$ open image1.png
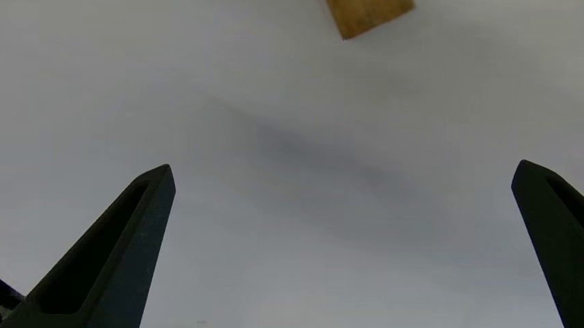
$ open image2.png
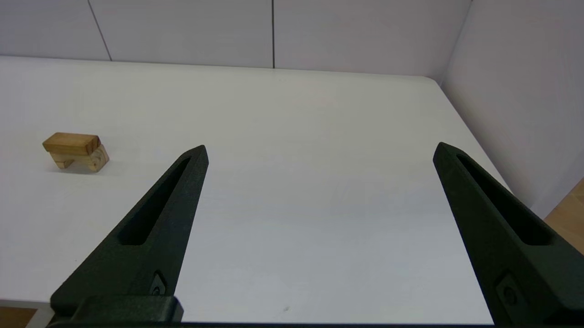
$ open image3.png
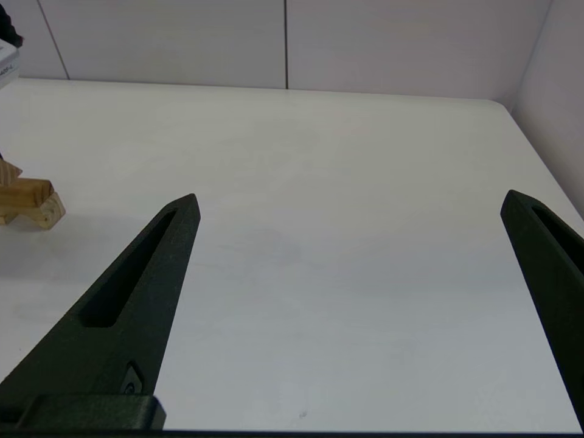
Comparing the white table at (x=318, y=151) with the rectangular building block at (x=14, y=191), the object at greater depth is the white table.
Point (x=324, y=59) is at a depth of 62.1 centimeters.
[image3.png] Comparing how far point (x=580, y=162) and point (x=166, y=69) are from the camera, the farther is point (x=166, y=69).
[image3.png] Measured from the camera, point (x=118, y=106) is 64.7 centimeters away.
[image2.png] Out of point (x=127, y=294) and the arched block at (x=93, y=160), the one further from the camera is the arched block at (x=93, y=160).
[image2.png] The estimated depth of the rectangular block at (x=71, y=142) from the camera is 37.1 centimeters.
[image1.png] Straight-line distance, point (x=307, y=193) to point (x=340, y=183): 2.1 centimeters.
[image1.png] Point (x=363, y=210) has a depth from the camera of 26.6 centimeters.
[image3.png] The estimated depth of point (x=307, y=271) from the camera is 36.1 centimeters.
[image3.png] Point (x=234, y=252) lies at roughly 38.3 centimeters from the camera.
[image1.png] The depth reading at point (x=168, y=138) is 24.5 centimeters.
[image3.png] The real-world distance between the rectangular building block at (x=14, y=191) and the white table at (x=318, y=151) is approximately 33.7 centimeters.
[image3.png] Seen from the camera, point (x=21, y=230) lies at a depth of 41.2 centimeters.
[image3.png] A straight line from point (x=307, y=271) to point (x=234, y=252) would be 7.5 centimeters long.
